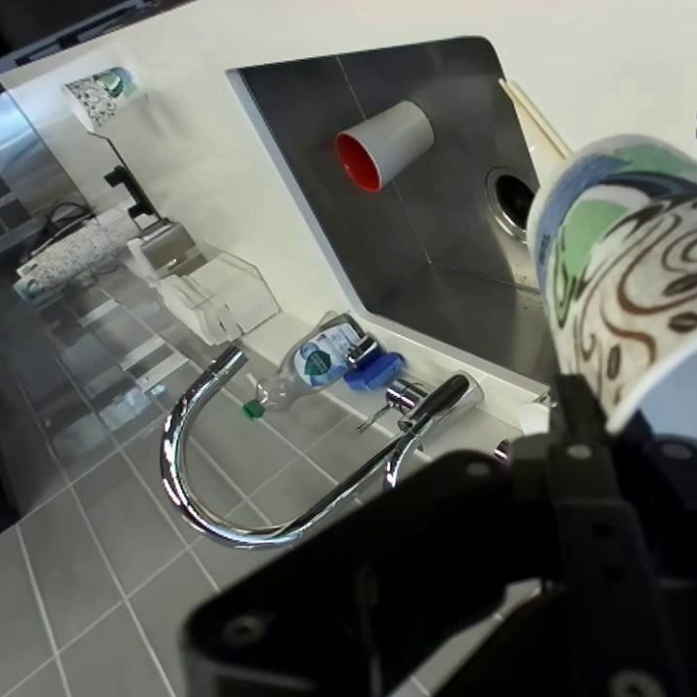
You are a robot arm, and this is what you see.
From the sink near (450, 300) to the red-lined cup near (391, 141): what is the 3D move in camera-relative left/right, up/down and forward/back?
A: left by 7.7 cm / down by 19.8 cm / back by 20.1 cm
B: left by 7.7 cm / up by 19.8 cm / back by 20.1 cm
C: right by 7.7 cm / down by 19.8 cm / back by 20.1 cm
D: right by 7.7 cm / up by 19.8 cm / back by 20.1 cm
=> B
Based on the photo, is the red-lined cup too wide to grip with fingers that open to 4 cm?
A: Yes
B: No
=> A
